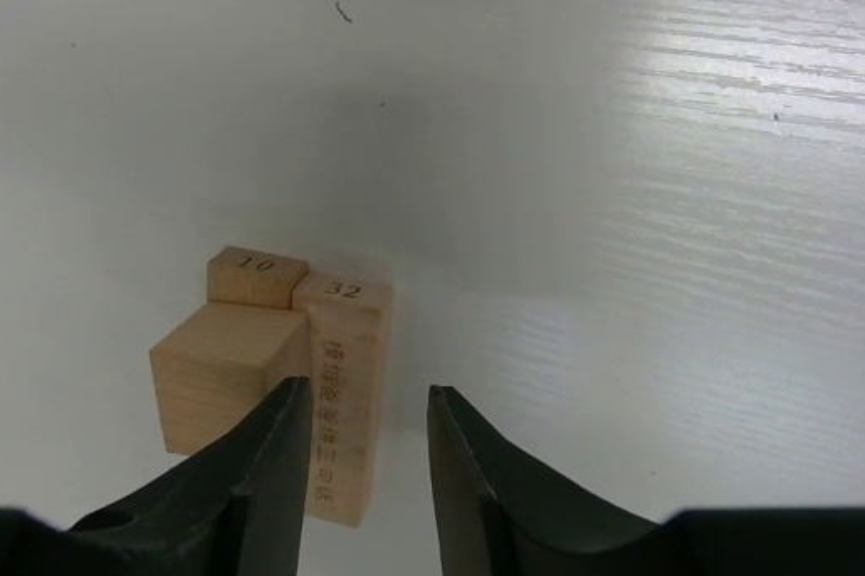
Question: In which lateral direction, left or right, does the light tan cube at (x=217, y=366) sit relative to the gripper? Tell me briefly.
Answer: left

